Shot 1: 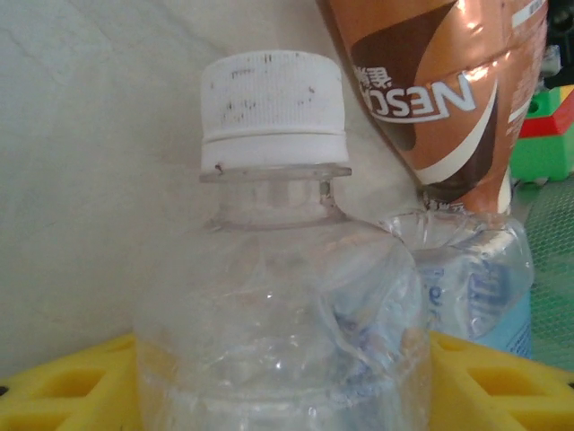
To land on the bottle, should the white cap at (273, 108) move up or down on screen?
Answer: down
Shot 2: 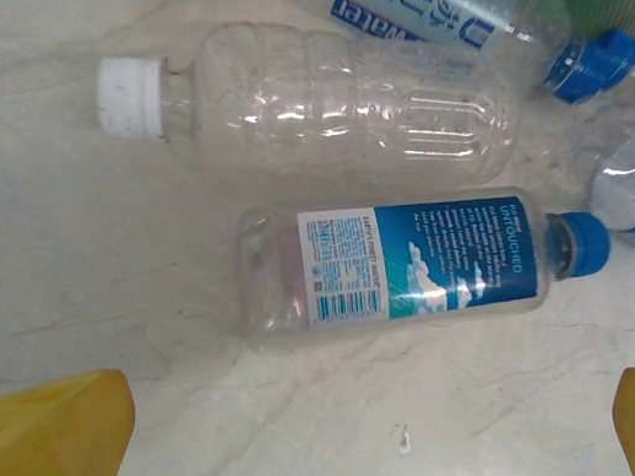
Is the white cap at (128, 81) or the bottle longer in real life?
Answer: bottle
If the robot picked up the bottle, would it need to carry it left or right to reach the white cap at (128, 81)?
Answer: left
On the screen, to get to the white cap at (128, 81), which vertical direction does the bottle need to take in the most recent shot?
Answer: up
